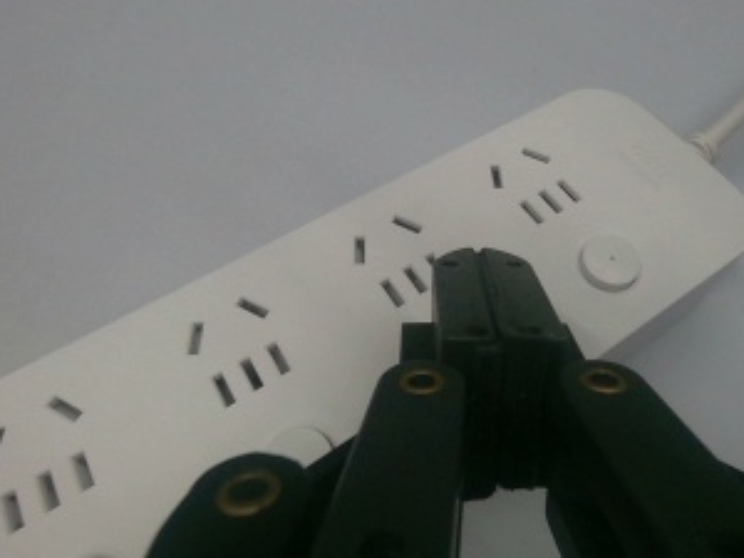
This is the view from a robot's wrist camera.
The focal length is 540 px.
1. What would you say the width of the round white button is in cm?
1.4
